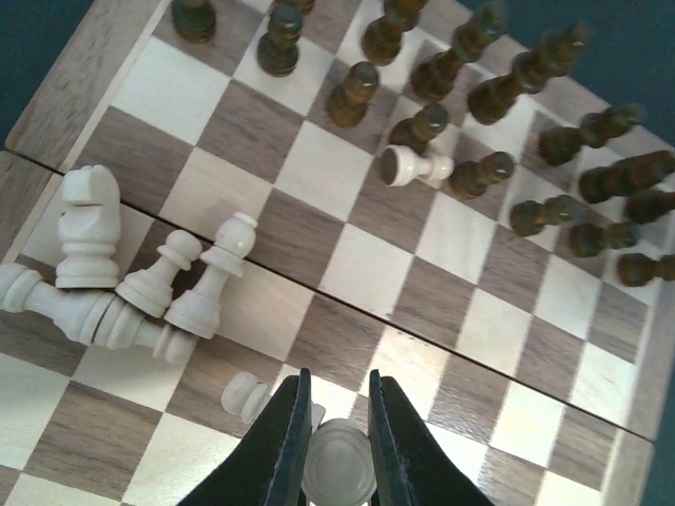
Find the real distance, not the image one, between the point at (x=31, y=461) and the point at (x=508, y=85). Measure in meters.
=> 0.207 meters
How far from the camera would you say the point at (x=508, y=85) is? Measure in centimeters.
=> 15.7 centimeters
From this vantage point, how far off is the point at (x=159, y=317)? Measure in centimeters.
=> 13.2 centimeters
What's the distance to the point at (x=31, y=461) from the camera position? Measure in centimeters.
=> 12.6 centimeters
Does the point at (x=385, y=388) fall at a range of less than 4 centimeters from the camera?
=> no
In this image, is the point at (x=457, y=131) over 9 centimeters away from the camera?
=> yes
